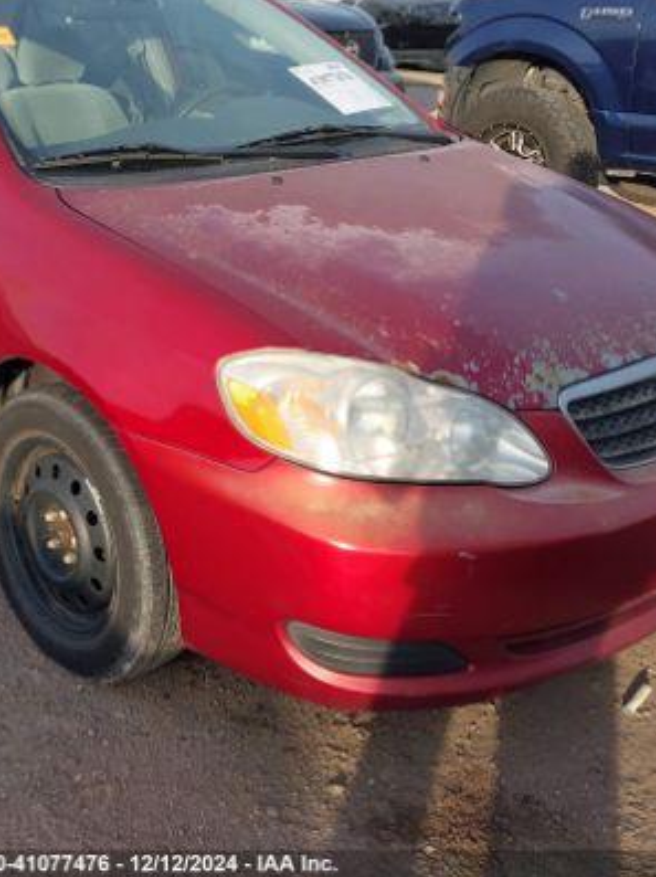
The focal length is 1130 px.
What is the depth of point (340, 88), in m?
3.480
